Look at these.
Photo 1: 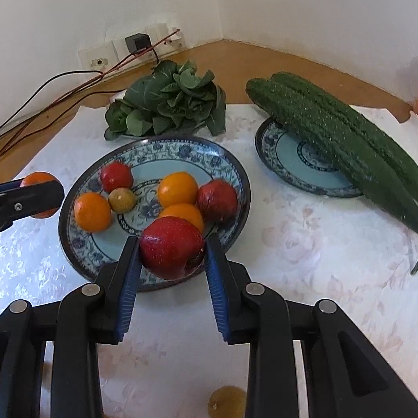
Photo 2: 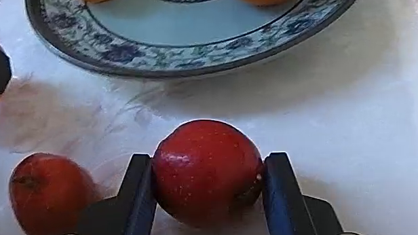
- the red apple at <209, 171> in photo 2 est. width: 3.1 centimetres.
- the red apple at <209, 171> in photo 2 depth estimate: 10.6 centimetres.
